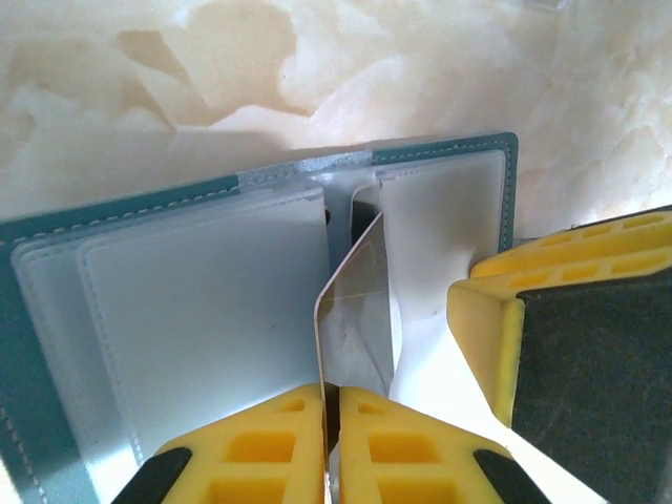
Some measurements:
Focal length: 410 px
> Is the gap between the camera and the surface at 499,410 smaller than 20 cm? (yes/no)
yes
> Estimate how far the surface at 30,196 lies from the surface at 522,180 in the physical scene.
15.1 cm
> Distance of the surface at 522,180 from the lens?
15.3 cm
